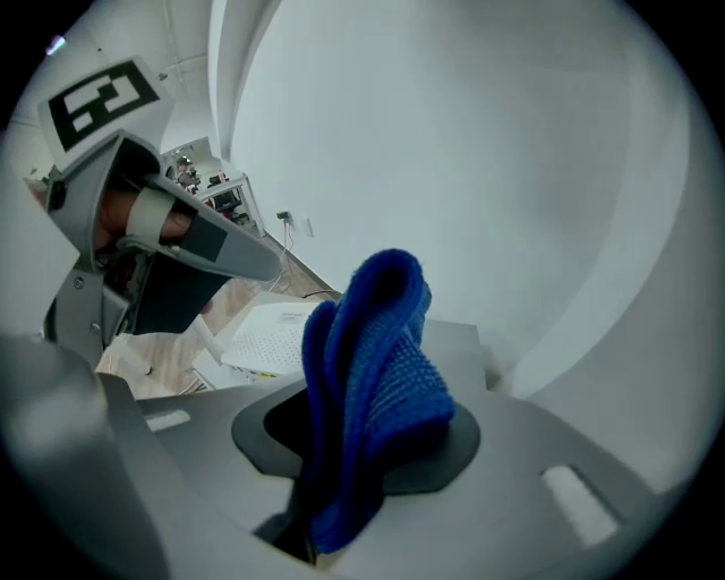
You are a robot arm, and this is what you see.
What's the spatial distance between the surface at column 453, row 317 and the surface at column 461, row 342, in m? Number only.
0.110
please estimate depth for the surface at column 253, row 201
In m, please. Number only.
1.562
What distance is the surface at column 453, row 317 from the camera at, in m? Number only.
0.319
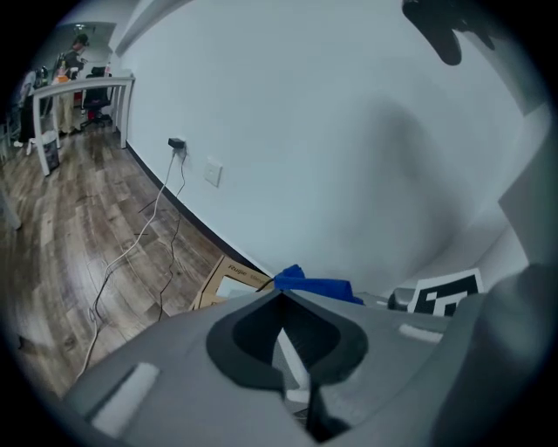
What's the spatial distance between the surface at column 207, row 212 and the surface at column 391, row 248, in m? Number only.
0.723
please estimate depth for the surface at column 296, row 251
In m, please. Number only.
0.460
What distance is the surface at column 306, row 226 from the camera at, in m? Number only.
0.407
